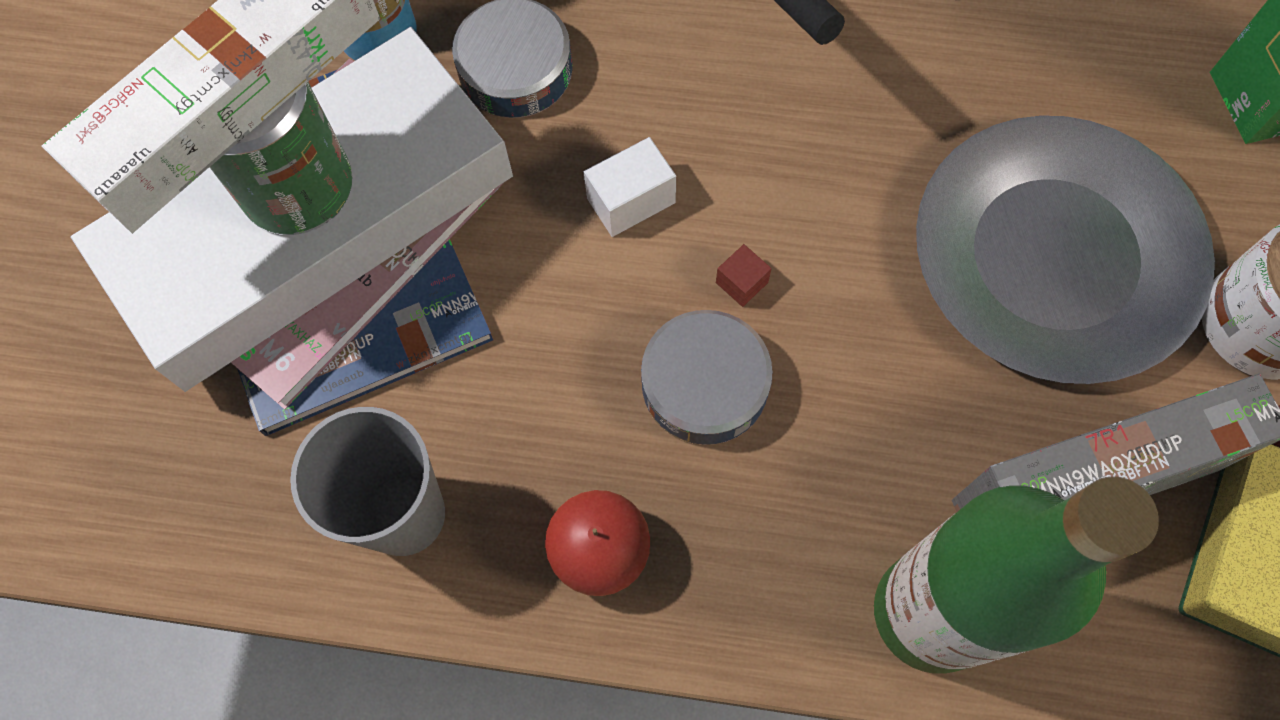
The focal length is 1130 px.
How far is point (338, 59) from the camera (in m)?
0.852
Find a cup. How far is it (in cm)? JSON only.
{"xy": [368, 482], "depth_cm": 72.3}
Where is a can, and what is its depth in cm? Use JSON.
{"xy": [706, 377], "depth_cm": 72.7}
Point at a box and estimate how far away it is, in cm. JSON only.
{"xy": [264, 280], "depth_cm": 70.8}
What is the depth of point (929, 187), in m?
0.788
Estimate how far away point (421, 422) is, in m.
0.757
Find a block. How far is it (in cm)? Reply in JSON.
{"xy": [630, 186], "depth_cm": 76.6}
